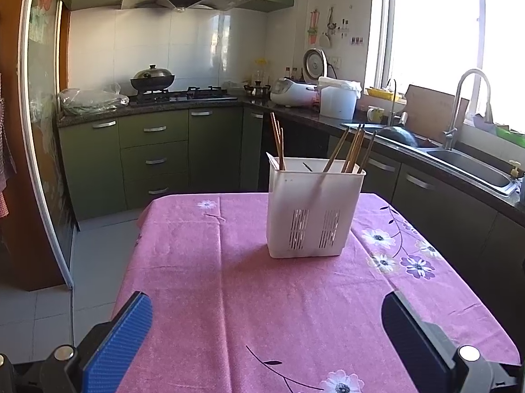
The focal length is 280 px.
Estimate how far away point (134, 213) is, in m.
1.873
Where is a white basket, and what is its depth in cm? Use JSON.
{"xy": [310, 212], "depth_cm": 42.5}
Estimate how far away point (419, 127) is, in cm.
126.7
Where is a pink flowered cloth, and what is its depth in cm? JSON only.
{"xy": [267, 373], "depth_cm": 28.0}
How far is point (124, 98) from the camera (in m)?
1.542
